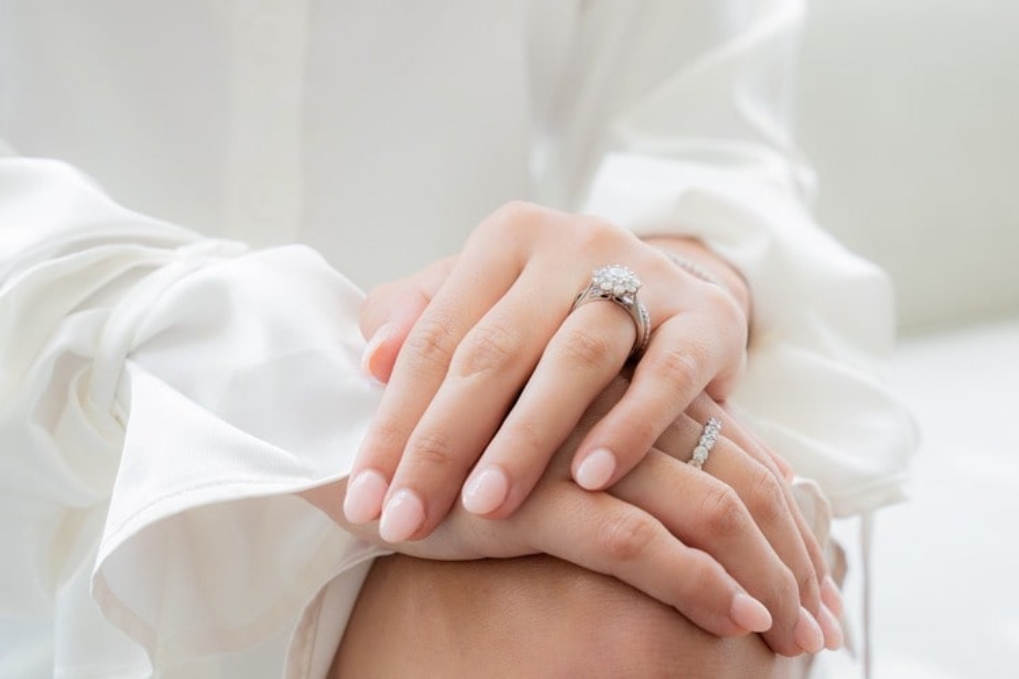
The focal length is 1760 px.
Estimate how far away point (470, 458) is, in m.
0.419
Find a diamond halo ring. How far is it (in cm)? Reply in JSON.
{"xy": [621, 296], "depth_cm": 44.2}
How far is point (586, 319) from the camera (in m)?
0.434
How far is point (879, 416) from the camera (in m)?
0.543
